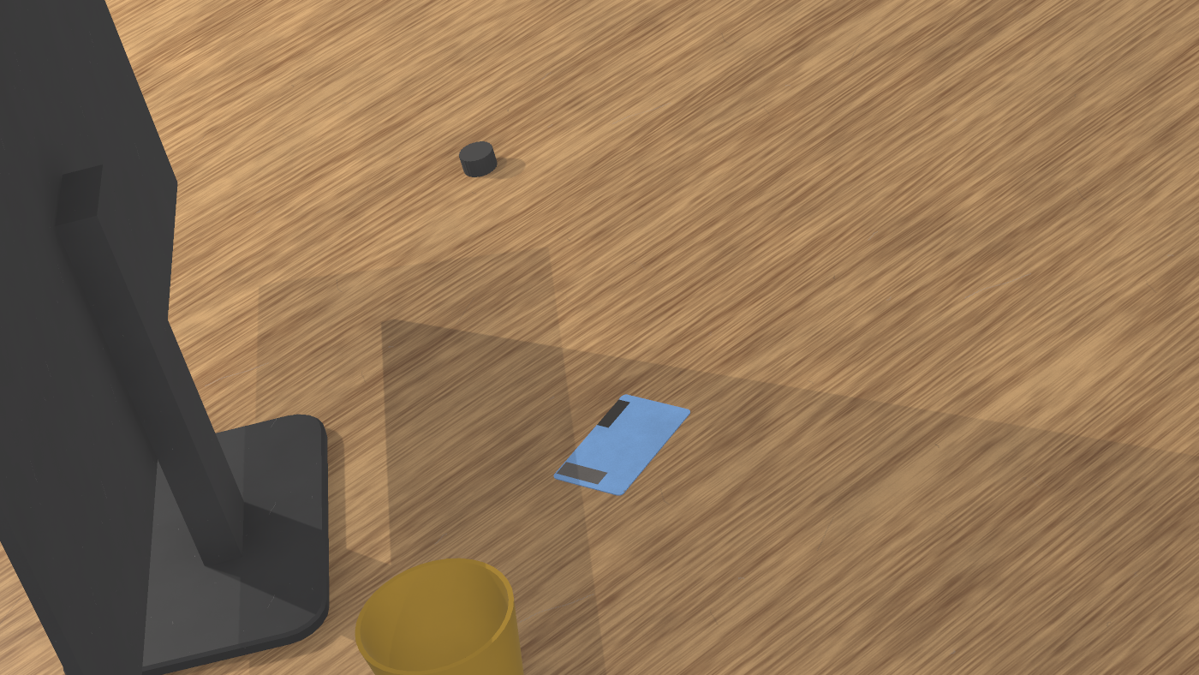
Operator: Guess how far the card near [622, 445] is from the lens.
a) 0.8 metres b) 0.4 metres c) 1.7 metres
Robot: c
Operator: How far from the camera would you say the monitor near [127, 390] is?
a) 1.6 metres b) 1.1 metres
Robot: a
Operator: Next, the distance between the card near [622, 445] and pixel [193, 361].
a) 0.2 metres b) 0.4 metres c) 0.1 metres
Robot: b
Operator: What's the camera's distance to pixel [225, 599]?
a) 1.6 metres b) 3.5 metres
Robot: a
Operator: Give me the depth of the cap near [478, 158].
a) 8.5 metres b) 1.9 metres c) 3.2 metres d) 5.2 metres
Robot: b
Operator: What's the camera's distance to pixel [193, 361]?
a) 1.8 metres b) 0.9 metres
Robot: a
